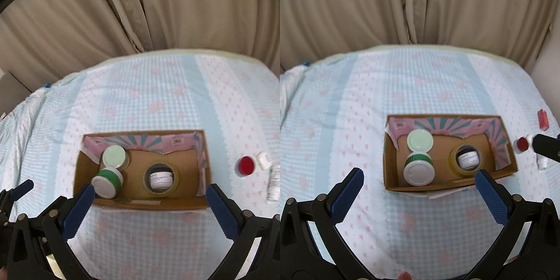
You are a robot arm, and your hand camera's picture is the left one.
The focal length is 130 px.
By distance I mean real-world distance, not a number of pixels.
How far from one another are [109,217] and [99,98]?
0.453m

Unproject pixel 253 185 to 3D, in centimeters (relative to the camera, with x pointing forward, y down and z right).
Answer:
(24.4, 12.1, 30.8)

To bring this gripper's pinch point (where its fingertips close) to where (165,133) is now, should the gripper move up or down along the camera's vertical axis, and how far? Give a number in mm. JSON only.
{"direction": "up", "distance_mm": 58}

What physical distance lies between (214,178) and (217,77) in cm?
38.6

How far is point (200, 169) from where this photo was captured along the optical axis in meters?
0.280

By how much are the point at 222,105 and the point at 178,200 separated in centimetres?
33.1

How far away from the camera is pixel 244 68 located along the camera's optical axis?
406 millimetres

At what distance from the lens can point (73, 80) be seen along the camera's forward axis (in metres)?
0.683

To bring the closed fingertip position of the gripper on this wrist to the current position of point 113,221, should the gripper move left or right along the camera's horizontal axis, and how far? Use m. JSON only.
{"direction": "left", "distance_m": 0.088}

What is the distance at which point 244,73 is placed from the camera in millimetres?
394

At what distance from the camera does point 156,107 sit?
1.399 ft

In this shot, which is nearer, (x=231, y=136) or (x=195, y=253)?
(x=195, y=253)

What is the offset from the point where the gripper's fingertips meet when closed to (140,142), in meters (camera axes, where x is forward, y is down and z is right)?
(0.201, -0.035, -0.007)

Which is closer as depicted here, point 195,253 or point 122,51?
point 195,253

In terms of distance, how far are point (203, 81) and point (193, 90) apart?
0.068 meters

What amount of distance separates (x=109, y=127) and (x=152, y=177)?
0.235m

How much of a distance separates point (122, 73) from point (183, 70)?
0.929 ft

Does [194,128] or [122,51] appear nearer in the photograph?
[194,128]

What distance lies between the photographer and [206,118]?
0.361m

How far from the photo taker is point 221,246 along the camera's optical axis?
0.201m

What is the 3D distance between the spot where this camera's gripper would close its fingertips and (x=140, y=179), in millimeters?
220

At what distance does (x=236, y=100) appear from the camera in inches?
13.99

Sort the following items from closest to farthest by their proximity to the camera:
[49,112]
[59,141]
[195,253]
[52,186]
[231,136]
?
[195,253]
[231,136]
[52,186]
[59,141]
[49,112]

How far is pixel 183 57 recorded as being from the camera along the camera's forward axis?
50.7 centimetres

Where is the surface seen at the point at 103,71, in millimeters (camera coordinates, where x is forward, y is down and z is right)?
(622, -367, -201)

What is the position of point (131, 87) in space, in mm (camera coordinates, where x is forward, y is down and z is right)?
(504, -214, -36)

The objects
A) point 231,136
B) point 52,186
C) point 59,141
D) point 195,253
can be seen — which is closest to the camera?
point 195,253
